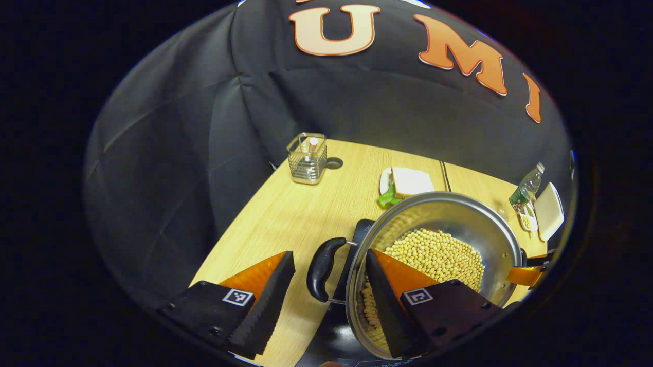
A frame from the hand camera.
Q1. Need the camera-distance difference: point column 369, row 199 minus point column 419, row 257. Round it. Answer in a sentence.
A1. It's 19 centimeters deeper.

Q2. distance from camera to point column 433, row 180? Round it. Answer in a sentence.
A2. It's roughly 41 centimeters from the lens.

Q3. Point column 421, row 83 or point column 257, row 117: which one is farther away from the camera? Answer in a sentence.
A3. It would be point column 257, row 117.

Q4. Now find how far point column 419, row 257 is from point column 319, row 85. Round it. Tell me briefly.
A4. About 58 centimeters apart.

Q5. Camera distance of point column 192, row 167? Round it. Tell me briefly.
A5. About 42 centimeters from the camera.

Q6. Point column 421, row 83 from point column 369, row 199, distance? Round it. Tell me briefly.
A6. 41 centimeters

